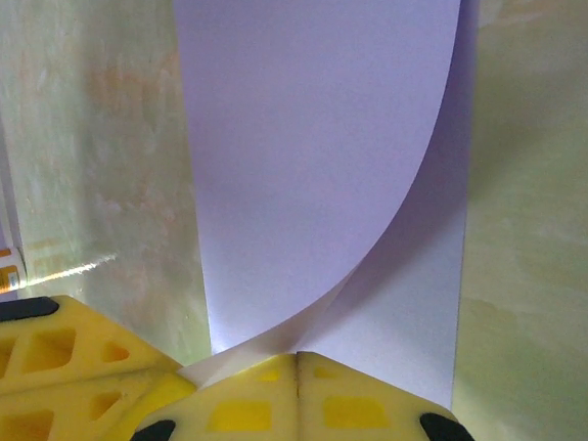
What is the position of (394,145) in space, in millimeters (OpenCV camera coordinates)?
(23, -17, 92)

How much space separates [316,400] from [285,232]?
6.2 cm

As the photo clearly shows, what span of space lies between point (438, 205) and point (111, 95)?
17.1cm

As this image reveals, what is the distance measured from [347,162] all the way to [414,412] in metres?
0.060

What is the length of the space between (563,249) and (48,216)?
0.358 m

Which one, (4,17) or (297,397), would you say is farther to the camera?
(4,17)

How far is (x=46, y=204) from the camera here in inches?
12.74

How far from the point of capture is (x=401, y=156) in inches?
3.60

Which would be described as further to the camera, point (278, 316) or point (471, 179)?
point (278, 316)

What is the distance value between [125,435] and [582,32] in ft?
0.357

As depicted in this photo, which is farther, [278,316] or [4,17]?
[4,17]

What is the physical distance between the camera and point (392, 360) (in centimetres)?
10.6

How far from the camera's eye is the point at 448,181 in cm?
8.5

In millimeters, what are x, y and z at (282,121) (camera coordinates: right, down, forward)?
(-3, -29, 116)

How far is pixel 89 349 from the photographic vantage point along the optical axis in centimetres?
8.8

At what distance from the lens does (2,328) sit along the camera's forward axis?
0.302 feet

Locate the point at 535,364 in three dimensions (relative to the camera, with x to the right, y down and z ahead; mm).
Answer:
(49, 29, 80)

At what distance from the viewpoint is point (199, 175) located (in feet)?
0.499

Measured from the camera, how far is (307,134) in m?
0.110

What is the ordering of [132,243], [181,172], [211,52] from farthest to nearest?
1. [132,243]
2. [181,172]
3. [211,52]

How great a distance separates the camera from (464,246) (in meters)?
0.086

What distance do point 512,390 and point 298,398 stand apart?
0.159ft

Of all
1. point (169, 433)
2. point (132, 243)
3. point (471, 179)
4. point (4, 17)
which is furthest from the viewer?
point (4, 17)
